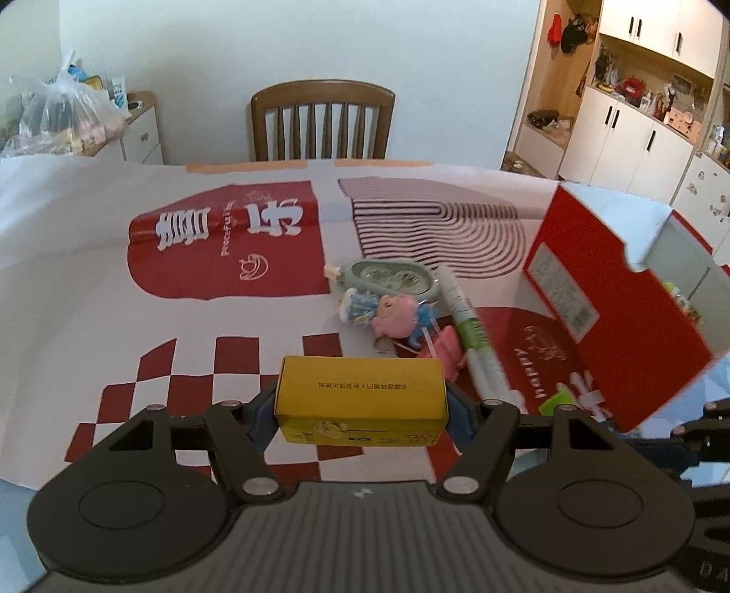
farther from camera: pixel column 115, row 260 than the yellow box @ column 361, row 392? Yes or no?
Yes

Give the depth of pixel column 179, row 195 relative to the camera. Reply in plain English.
Depth: 383 millimetres.

how far between the pale green case @ column 388, row 276 and the yellow box @ column 361, row 392
Reply in plain English.
Somewhere around 171 millimetres.

Tell me the distance from the viewpoint to pixel column 512, row 44. Reply in plain English.
I'd estimate 864 millimetres.

How far is pixel column 168, row 39 located from pixel column 179, row 195? Reply in plain English.
About 782 millimetres, straight-line.

How far away does the pale green case @ column 388, row 276 sit from the point where this was shot? Reply in plain English.
Roughly 289 millimetres from the viewpoint.

How much is the distance from pixel column 512, row 44 to pixel column 115, row 260? Reply in plain English.
That's roughly 1313 millimetres.

Estimate the real-world distance between pixel column 320, row 295 and pixel column 300, row 380. Reply in plain English.
Roughly 155 millimetres.

